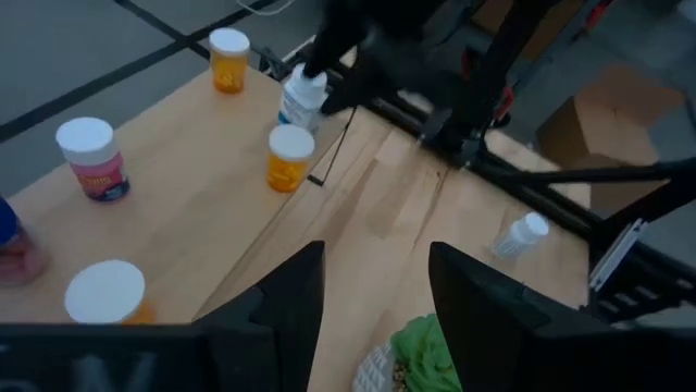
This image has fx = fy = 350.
To grasp the pink bottle near 85,139, what opening width is needed? roughly 1.5 in
the white bottle near 527,230 how wide roughly 1.8 in
Give me the longest visible dimension of the pink bottle near 85,139. roughly 3.2 in
Report the longest visible dimension of the white bottle near 527,230. roughly 4.0 in
